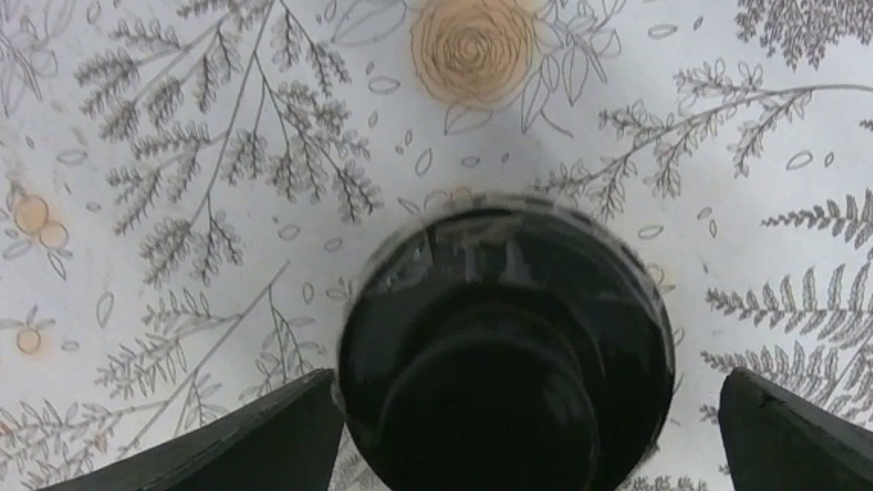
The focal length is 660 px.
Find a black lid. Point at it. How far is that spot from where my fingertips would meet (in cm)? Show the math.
Where the fingertips would meet: pixel (528, 384), depth: about 14.9 cm
Black lid: pixel (486, 433), depth: about 7.3 cm
Forward = object depth - fingertip depth = 7.3 - 14.9 = -7.6 cm
Right of the fingertips: about -0.4 cm
Down from the fingertips: about -0.4 cm
Straight-line distance = sqrt(forward^2 + right^2 + down^2) = sqrt((-7.6)^2 + (-0.4)^2 + (-0.4)^2) = 7.6 cm
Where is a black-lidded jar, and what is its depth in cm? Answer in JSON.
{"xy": [505, 357], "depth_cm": 7.2}
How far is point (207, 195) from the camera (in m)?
0.215
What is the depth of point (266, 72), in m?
0.211
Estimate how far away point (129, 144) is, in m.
0.215
